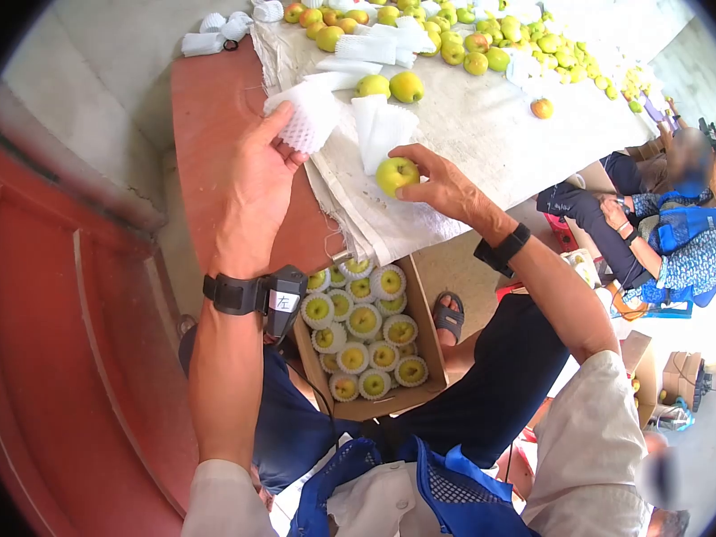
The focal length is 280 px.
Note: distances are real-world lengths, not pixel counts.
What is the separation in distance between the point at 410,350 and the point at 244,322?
52.3 cm

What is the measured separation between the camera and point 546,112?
0.47m

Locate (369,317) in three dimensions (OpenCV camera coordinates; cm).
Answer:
(2.8, 11.5, 63.6)

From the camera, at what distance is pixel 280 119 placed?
0.741ft

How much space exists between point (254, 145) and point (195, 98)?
47.7cm

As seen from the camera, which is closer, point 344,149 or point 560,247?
point 344,149

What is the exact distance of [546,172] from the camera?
1.583 feet

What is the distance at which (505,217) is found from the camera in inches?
11.88

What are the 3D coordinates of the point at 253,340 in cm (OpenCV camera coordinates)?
(-10.8, 7.3, 26.3)

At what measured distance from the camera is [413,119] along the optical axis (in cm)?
33.7

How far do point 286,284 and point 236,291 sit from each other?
4.8 cm

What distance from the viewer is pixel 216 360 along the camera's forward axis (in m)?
0.24

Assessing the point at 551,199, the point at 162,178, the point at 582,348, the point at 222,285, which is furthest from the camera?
the point at 162,178

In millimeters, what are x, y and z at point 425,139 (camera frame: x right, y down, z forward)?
(121, -238, 455)

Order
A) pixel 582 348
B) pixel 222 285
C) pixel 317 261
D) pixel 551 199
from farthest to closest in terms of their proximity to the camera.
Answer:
pixel 551 199, pixel 317 261, pixel 582 348, pixel 222 285

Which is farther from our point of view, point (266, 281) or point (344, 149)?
point (344, 149)

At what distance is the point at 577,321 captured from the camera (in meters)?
0.26

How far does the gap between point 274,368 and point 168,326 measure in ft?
1.69

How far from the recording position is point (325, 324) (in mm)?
605

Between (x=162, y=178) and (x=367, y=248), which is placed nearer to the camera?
(x=367, y=248)

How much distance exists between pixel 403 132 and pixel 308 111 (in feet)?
0.56

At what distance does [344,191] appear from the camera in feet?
1.33

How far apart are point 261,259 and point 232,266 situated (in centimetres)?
3.1
